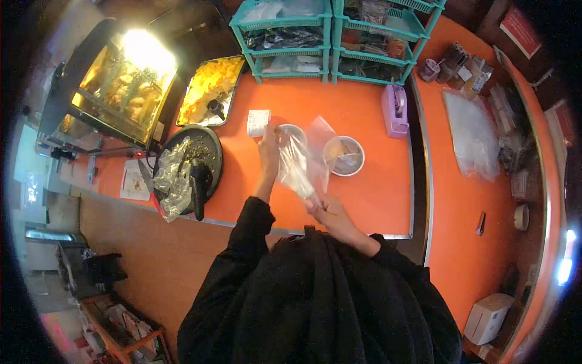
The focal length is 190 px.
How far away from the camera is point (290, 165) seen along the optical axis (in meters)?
0.361

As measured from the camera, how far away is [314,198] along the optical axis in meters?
0.312

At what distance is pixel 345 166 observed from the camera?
0.546 metres

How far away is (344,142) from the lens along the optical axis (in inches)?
21.83

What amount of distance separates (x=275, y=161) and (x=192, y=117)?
0.541 metres

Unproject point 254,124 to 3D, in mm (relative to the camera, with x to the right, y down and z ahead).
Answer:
(-139, -224, 618)

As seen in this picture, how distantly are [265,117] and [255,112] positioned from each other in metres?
0.046

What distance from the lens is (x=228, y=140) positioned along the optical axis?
67.4cm

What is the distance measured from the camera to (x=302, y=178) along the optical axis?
1.094 feet

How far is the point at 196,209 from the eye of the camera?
0.527 metres

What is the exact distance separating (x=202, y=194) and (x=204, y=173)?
0.072m

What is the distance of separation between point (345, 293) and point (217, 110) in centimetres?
76.9

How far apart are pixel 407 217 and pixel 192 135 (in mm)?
859

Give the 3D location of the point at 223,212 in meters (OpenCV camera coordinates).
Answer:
(-0.247, 0.084, 0.619)

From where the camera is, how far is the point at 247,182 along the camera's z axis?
63.5cm

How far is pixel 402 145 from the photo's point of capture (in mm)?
584

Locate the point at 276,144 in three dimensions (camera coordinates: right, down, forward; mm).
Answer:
(-40, -96, 401)
